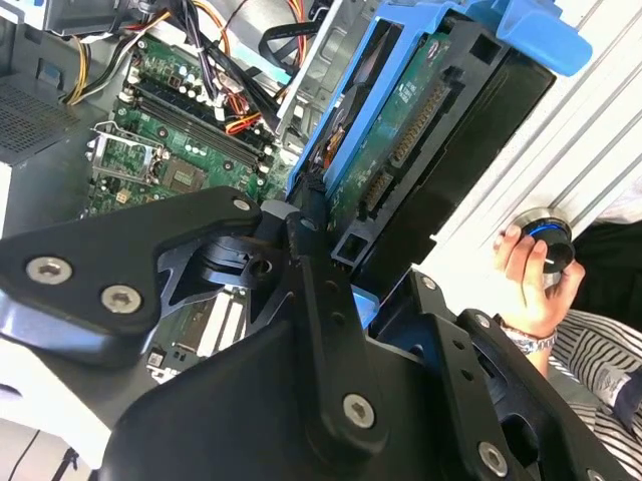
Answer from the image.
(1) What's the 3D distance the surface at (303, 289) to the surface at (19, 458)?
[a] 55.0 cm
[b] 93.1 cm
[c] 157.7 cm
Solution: [c] 157.7 cm
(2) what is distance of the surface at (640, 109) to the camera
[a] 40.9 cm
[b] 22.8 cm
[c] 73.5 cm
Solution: [a] 40.9 cm
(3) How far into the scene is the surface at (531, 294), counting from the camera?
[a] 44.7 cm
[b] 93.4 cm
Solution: [a] 44.7 cm
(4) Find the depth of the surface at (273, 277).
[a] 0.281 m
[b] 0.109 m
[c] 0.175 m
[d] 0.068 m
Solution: [b] 0.109 m
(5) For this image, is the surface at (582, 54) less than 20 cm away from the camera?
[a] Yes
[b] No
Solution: [a] Yes
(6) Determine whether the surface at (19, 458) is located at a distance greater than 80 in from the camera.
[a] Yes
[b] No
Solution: [b] No
